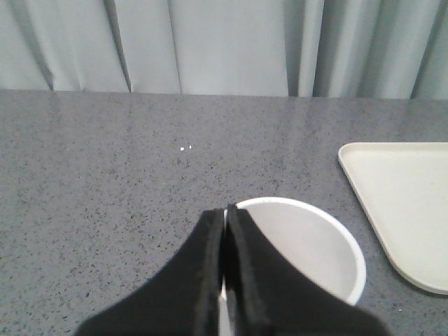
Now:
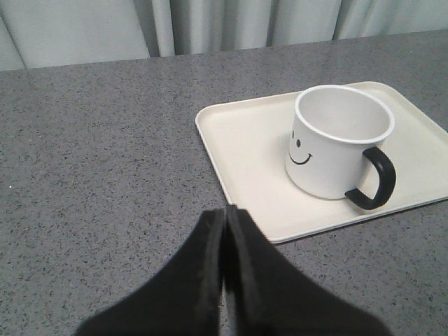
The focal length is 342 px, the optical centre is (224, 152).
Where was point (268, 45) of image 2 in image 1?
[413, 96]
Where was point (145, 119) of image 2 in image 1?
[284, 146]
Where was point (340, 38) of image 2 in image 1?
out of view
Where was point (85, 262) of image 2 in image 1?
hidden
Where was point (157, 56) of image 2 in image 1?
[296, 95]
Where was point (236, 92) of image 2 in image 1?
[379, 135]
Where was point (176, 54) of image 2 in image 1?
[314, 96]
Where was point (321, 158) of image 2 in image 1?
out of view
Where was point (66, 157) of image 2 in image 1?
[212, 167]
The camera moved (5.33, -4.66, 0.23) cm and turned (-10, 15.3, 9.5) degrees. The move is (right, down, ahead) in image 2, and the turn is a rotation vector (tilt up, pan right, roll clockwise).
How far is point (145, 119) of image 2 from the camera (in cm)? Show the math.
Match in image 1: (284, 146)
Lens distortion: small
With the camera's turn undone = (284, 146) rotated by (10, -15.3, -9.5) degrees = (186, 83)
Shift in x = 186 - 145 = 41 px
Pixels from centre = 186 - 224 = -38 px
Depth = (focal length * move right - pixels from centre * move ahead) / shift = (342 * 5.33 - (-38) * 0.23) / 41 = (1822.86 - (-8.74)) / 41 = 1831.6 / 41 = 44.7 cm
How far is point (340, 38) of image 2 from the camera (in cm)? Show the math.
Match in image 1: out of view, so can't triangulate
Estimated depth ≈ 67.3 cm
